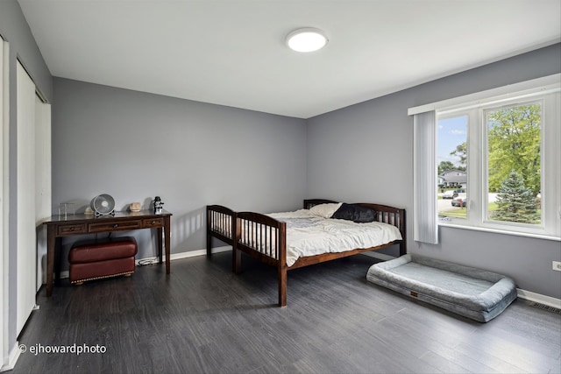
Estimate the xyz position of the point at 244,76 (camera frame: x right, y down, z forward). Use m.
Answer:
(-0.42, -1.28, 3.20)

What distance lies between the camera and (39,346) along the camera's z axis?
6.21 ft

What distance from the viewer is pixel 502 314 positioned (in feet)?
7.79

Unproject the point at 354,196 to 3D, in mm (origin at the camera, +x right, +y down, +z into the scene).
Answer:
(1201, 156, 4461)

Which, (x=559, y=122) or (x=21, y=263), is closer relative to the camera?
(x=21, y=263)

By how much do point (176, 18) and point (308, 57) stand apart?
1237mm

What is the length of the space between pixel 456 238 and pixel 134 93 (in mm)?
4482

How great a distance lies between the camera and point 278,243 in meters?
2.66

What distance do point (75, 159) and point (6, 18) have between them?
2.01 m

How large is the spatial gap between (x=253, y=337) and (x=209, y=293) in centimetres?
93

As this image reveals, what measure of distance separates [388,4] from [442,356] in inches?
94.9

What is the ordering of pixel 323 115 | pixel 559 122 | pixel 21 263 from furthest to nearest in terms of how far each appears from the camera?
pixel 323 115
pixel 559 122
pixel 21 263

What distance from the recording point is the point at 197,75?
3.18 m

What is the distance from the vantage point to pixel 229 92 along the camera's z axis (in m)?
3.76

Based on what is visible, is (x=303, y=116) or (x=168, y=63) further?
(x=303, y=116)

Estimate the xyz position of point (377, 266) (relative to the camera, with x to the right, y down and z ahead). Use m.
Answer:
(1.12, 0.92, 3.17)

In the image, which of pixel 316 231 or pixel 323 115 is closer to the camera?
pixel 316 231

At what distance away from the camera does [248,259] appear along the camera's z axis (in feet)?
13.1

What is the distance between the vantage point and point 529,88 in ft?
8.53

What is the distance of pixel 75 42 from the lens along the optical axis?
8.02 ft

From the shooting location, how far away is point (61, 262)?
128 inches

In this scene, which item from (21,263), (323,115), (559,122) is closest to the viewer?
(21,263)

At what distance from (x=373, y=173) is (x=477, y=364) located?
2.75 m
